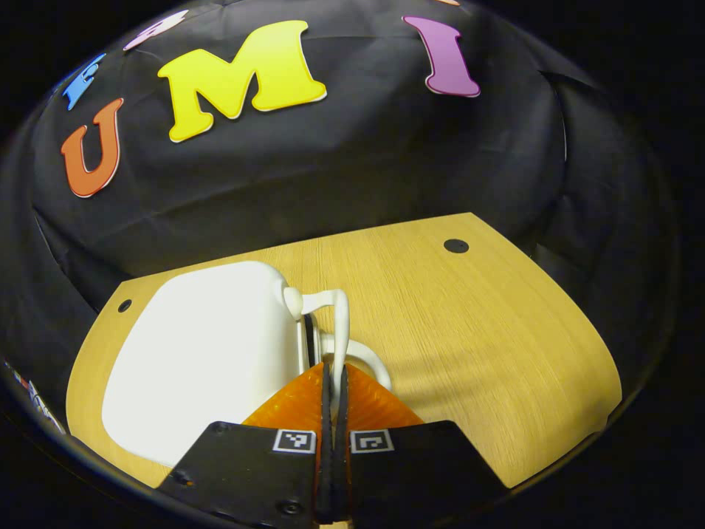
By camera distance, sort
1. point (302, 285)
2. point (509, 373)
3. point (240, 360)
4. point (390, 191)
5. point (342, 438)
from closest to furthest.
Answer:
point (342, 438) < point (240, 360) < point (509, 373) < point (302, 285) < point (390, 191)

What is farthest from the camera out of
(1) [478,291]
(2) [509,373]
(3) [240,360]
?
(1) [478,291]

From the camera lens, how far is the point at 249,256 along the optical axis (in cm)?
52.0

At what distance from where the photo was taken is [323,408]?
8.9 centimetres

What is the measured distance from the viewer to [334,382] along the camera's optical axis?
119 millimetres

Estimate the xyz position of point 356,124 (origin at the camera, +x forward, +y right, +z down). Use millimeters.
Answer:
(390, 13, -316)

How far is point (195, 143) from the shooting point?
34.3 centimetres

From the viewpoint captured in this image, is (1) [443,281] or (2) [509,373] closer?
(2) [509,373]

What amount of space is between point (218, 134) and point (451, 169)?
52.1 cm

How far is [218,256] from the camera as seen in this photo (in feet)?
1.713

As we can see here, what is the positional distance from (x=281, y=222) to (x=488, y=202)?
21.40 inches

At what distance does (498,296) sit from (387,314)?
0.193m

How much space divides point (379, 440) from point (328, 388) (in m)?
0.055

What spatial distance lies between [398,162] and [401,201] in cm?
10.8

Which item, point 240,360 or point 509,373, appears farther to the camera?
point 509,373

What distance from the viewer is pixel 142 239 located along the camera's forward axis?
42.9cm

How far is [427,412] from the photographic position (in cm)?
21.0

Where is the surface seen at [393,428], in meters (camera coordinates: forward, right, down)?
(0.068, 0.017, 0.071)

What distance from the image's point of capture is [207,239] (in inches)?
19.08

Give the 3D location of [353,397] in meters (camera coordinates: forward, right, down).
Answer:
(0.100, 0.001, 0.076)

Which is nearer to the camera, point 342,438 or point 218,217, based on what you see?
point 342,438

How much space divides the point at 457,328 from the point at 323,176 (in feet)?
1.325

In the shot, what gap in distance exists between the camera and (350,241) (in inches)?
20.54
